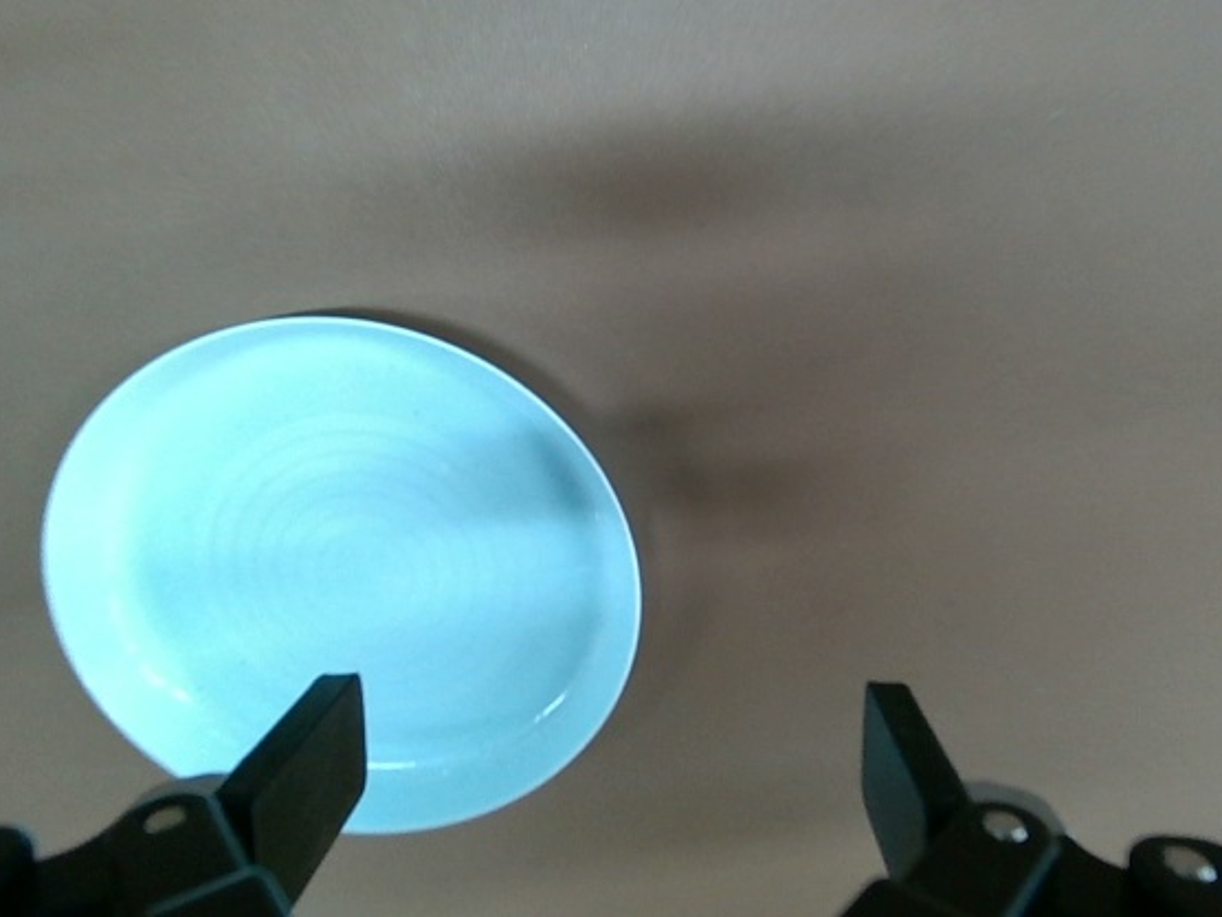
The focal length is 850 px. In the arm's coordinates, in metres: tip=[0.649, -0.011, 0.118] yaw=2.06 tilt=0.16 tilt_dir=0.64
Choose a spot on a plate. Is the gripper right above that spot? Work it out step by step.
Plate: at (304, 498)
Where the gripper would land: (632, 471)
Gap right in the picture ~ -0.108 m
Gap up in the picture ~ -0.007 m
Picture right, in the arm's axes = (cos(yaw), sin(yaw)) = (cos(2.06), sin(2.06)) = (-0.470, 0.883)
Picture up, in the arm's axes = (-sin(yaw), cos(yaw)) = (-0.883, -0.470)
Move = gap right * picture right + gap up * picture up = -0.108 * (-0.470, 0.883) + (-0.007) * (-0.883, -0.470) = (0.057, -0.092) m
Goal = tip + move = (0.649, -0.011) + (0.057, -0.092) = (0.706, -0.103) m
Distance to move = sqrt(0.057**2 + (-0.092)**2) = 0.108 m
Lined up (within 0.02 m)? 0.108 >= 0.02, so no
